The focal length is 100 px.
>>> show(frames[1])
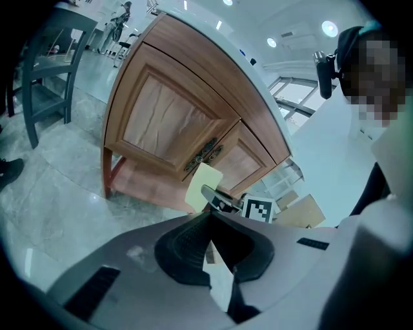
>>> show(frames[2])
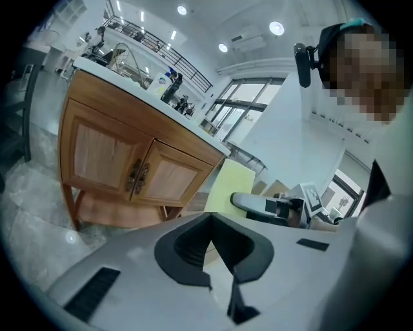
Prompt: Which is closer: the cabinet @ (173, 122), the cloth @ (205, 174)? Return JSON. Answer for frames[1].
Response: {"value": "cabinet"}

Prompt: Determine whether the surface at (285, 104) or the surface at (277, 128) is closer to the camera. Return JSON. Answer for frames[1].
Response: {"value": "surface at (277, 128)"}

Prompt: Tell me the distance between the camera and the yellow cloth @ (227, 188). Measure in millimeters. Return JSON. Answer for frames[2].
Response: {"value_mm": 174}

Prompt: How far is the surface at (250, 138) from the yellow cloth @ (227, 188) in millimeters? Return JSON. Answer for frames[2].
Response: {"value_mm": 2818}

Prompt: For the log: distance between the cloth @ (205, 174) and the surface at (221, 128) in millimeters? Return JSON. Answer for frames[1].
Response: {"value_mm": 130}

